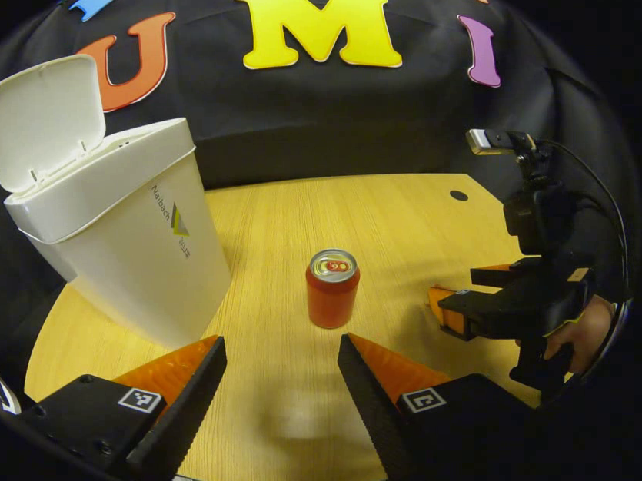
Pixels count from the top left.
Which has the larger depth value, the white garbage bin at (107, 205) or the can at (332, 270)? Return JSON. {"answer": "can"}
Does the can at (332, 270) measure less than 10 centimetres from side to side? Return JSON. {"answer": true}
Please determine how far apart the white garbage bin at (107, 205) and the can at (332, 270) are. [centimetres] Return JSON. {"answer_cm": 22.3}
